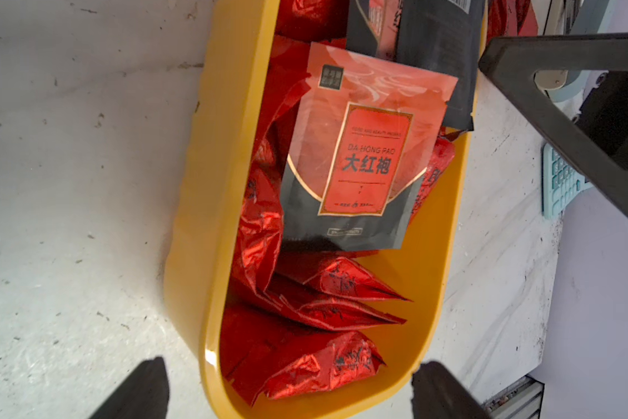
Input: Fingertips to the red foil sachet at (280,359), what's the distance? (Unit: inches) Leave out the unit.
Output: 2.5
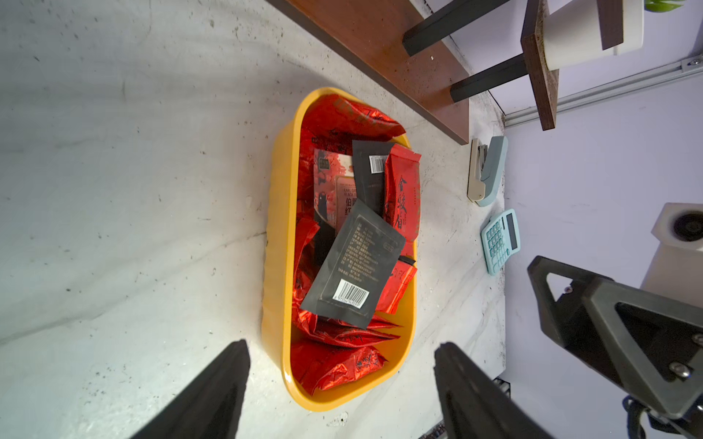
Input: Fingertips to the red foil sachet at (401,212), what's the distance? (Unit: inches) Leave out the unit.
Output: 6.6
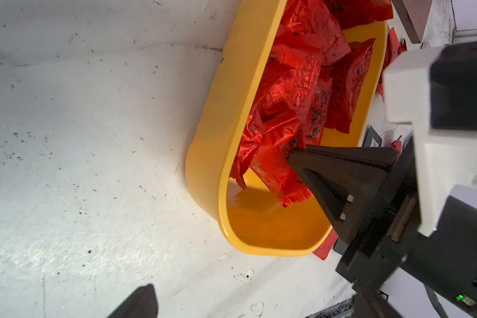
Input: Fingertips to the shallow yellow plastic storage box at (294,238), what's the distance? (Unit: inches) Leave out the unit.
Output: 6.1
